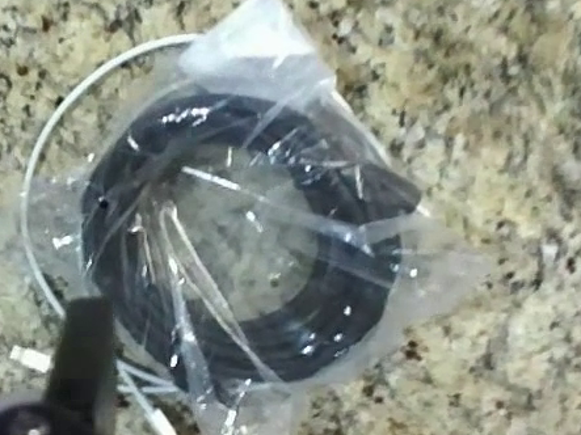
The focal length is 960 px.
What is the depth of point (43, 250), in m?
0.43
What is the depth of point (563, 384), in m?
0.42
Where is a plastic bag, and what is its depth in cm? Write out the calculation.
Location: (240, 220)
Edge pixels: (134, 102), (360, 370)
Span in the image = √((360 − 134)² + (370 − 102)²) = 351 px
Actual span ≈ 15.3 cm
Distance from the camera = focal length × actual span ÷ span in the image = 960 × 15.3 ÷ 351 = 41.8 cm
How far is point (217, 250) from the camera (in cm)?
42.1
